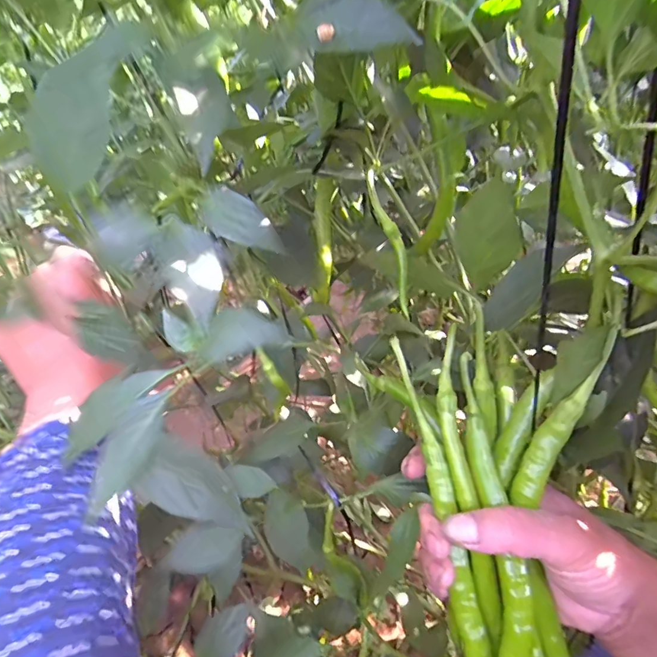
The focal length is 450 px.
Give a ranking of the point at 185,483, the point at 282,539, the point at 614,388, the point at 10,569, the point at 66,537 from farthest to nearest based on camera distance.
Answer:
1. the point at 282,539
2. the point at 185,483
3. the point at 614,388
4. the point at 66,537
5. the point at 10,569

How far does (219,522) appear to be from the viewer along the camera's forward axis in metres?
0.297

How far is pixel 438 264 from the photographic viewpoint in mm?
357

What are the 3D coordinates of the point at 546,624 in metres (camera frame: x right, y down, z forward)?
(0.130, 0.176, 0.267)

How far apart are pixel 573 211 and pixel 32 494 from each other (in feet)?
0.995

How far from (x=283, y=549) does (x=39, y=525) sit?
0.218 m

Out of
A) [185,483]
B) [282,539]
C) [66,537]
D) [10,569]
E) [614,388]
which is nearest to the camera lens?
[10,569]

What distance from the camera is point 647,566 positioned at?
268 mm

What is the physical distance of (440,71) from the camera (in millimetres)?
275

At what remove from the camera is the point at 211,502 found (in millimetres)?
299

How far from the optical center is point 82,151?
0.230 meters

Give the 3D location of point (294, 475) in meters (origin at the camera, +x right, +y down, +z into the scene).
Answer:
(-0.030, 0.127, 0.388)

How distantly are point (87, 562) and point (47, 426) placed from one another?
9.2 centimetres

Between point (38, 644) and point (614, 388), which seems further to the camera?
point (614, 388)

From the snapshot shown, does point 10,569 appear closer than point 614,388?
Yes

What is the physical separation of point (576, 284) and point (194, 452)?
0.905ft

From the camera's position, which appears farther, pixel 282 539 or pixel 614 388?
pixel 282 539

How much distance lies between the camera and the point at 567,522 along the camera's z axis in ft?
0.821

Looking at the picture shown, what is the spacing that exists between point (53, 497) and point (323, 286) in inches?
11.17

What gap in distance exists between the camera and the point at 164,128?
0.709 ft

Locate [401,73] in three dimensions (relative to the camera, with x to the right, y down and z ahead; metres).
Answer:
(0.049, -0.169, 0.300)

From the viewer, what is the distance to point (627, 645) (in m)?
0.268

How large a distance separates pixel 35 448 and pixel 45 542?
6.6 centimetres
